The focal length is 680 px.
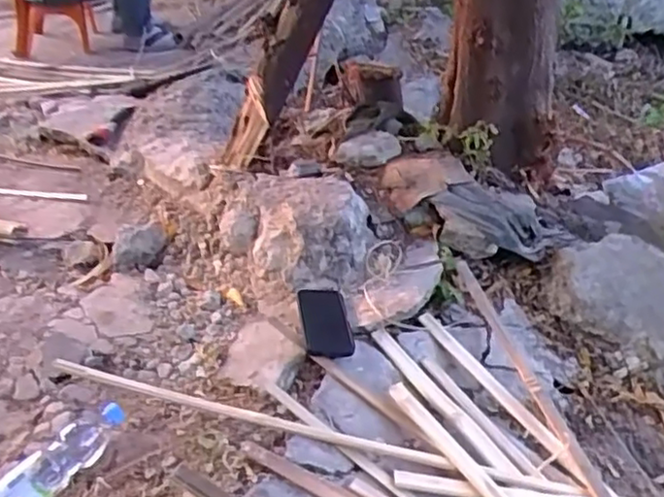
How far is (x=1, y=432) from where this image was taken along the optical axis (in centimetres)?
110.4

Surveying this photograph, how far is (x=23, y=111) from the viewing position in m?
2.340

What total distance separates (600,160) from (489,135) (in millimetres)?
1405

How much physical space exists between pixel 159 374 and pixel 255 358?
0.176m

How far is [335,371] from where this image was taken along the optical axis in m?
1.074

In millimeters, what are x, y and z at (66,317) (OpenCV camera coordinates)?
(-516, 135, 1327)

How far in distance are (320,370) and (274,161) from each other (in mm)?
685

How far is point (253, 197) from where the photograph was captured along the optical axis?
1.403m

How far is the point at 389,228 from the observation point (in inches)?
52.57

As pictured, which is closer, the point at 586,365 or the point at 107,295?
the point at 586,365

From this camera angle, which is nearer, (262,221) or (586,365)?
(586,365)

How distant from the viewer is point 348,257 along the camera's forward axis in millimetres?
1252

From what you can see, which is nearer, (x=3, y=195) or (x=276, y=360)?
(x=276, y=360)

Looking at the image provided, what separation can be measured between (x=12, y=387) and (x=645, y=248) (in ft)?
3.833

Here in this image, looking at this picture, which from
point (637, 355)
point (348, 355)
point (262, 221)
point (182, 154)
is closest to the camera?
point (348, 355)

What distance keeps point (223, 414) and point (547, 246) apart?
2.340 ft

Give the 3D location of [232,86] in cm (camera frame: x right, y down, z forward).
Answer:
(-32.4, -52.6, 222.2)

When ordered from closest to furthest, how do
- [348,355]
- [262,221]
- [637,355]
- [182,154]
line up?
1. [348,355]
2. [637,355]
3. [262,221]
4. [182,154]

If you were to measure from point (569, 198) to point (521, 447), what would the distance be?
98.8 centimetres

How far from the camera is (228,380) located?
43.76 inches

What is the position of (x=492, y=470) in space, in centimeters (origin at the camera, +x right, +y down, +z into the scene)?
(22.8, 31.5, 97.0)

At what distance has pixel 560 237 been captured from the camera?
4.509 ft

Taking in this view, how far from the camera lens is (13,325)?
134.5 cm
